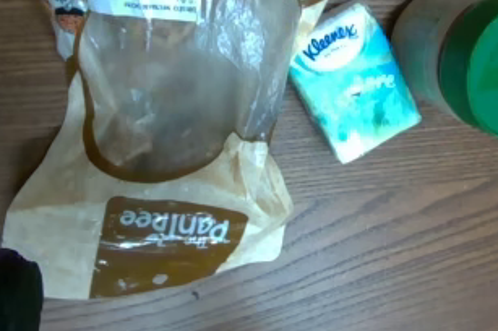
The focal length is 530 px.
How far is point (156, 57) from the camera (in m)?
0.243
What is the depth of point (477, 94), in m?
0.232
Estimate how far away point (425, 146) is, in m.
0.329
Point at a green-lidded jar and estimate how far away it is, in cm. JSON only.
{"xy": [497, 55], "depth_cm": 23.0}
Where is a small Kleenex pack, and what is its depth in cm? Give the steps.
Pixel: (344, 72)
Edge pixels: (319, 23), (383, 141)
Size in the image = √((383 − 319)² + (141 − 23)²) = 134 px
True size ≈ 7.3 cm
Distance = focal length × true size / size in the image = 530 × 7.3 / 134 = 28.9 cm
